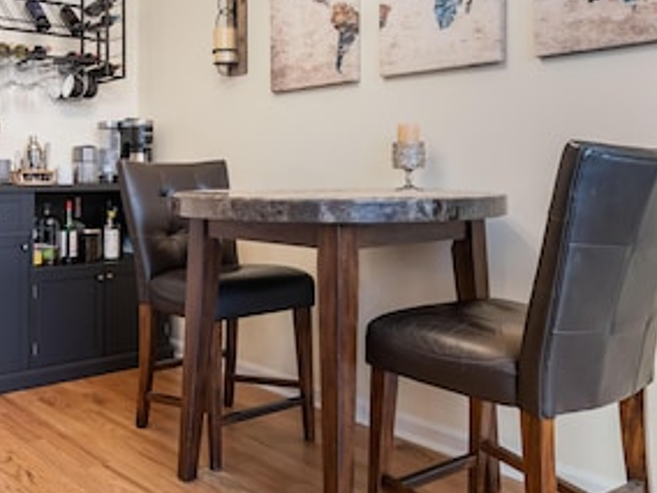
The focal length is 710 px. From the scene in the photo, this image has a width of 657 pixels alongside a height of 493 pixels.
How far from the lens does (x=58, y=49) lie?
135 inches

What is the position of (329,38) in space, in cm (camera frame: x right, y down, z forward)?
(0, -81, 270)

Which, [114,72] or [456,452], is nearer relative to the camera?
[456,452]

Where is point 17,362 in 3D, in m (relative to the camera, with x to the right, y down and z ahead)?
(-1.34, 0.50, 2.97)

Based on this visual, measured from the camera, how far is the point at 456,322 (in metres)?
1.69

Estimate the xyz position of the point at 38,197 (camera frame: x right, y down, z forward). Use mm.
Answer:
(-1373, -229, 3199)

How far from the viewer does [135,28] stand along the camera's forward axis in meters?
3.71

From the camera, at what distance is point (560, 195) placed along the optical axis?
1.32 meters

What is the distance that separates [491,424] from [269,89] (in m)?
1.66

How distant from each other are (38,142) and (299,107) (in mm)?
1391

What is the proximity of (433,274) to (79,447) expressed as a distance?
52.6 inches

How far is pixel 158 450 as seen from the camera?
2400mm

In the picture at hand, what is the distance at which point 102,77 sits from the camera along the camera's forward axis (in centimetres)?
347

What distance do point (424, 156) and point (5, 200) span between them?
1.78m

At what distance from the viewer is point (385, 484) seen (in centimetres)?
176

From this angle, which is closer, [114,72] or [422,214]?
[422,214]

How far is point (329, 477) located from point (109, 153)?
7.53ft

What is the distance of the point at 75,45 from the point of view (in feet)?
11.5

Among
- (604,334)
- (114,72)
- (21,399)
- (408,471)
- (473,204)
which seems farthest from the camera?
(114,72)

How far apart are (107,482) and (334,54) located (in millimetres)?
1694

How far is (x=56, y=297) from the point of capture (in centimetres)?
307

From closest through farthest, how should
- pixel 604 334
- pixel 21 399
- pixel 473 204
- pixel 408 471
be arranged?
pixel 604 334 < pixel 473 204 < pixel 408 471 < pixel 21 399

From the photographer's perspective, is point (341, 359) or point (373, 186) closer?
point (341, 359)
